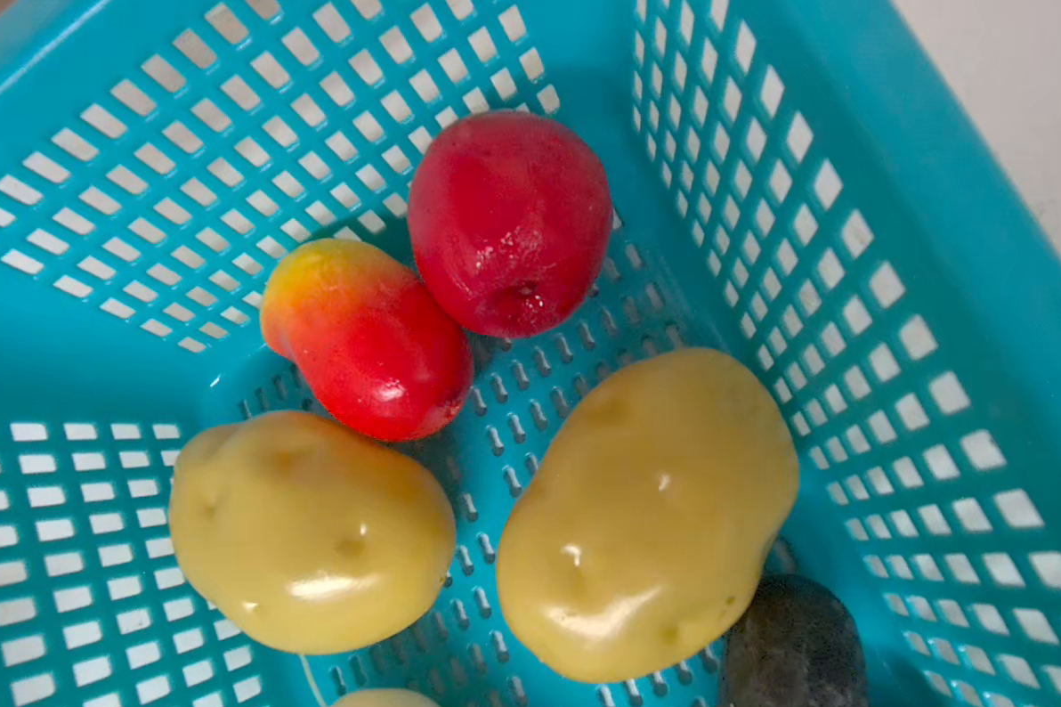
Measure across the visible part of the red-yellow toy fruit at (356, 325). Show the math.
True size ≈ 7.1 cm
Endpoints: (291, 253), (446, 424)
Size in the image = √((446 - 291)² + (424 - 253)²) = 231 px
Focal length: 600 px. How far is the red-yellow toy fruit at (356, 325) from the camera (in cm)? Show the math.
Depth = focal length × true size / size in the image = 600 × 7.1 / 231 = 18.4 cm
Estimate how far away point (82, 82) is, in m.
0.151
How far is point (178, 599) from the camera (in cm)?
20.3
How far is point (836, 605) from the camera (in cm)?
15.9
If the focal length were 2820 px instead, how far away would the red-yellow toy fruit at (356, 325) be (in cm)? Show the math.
Depth = focal length × true size / size in the image = 2820 × 7.1 / 231 = 86.7 cm
